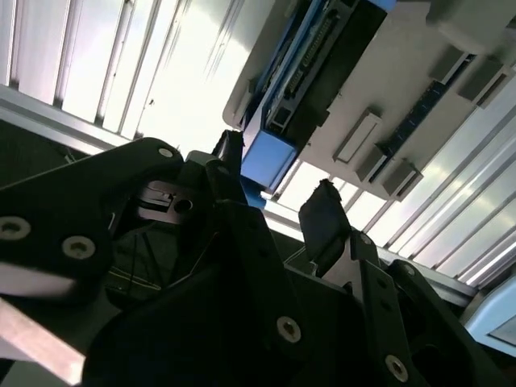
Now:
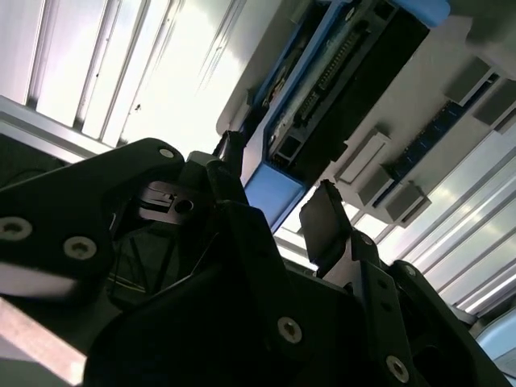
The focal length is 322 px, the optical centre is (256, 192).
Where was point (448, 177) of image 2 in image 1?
[439, 153]
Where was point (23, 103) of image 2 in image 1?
[51, 103]
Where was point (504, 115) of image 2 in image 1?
[483, 91]
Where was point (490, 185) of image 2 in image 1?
[480, 159]
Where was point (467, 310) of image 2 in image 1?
[468, 282]
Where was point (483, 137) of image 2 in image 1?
[468, 114]
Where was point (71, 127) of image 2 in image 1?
[93, 123]
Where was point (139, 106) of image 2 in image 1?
[152, 100]
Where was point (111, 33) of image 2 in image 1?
[126, 36]
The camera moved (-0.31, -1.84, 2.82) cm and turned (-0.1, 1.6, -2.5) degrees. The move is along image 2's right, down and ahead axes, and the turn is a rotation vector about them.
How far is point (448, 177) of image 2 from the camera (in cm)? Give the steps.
Match in image 1: (439, 153)
Lens distortion: small
With the camera's turn undone = (439, 153) rotated by (0.1, -1.6, 2.5) degrees = (429, 161)
Shift in x = 429 - 448 = -19 px
Pixels from centre = 429 - 256 = 173 px
Depth = (focal length * move right - pixels from centre * move ahead) / shift = (322 * (-0.31) - 173 * 2.82) / (-19) = (-99.82 - 487.86) / (-19) = -587.68 / (-19) = 30.9 cm
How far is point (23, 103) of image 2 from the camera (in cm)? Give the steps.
Match in image 1: (51, 103)
Lens distortion: small
With the camera's turn undone = (51, 103) rotated by (0.1, -1.6, 2.5) degrees = (42, 92)
Shift in x = 42 - 23 = 19 px
Pixels from centre = 42 - 256 = -214 px
Depth = (focal length * move right - pixels from centre * move ahead) / shift = (322 * (-0.31) - (-214) * 2.82) / 19 = (-99.82 - (-603.48)) / 19 = 503.66 / 19 = 26.5 cm
